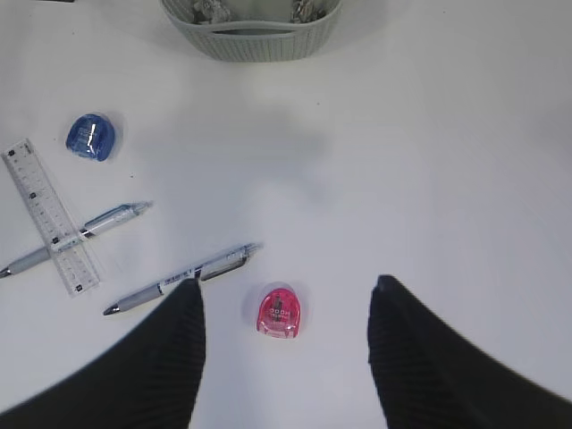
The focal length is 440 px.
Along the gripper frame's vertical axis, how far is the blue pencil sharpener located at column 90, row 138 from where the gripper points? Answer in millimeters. For the arm to point straight at the blue pencil sharpener located at column 90, row 138, its up/down shift in the end effector's frame is 45 mm down.
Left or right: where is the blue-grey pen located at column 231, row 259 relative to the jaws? Looks like left.
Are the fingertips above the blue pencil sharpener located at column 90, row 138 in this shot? No.
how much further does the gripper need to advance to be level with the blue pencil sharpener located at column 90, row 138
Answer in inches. Close to 11.5 in.
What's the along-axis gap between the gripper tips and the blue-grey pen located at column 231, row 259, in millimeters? 237 mm along the approach axis.
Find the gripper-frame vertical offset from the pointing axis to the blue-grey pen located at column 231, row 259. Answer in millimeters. The TCP, moving up or down in the gripper's own frame to center on the blue-grey pen located at column 231, row 259, needs to go 140 mm down.
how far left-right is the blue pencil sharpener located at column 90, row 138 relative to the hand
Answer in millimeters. 170 mm left to line up with the blue pencil sharpener located at column 90, row 138.
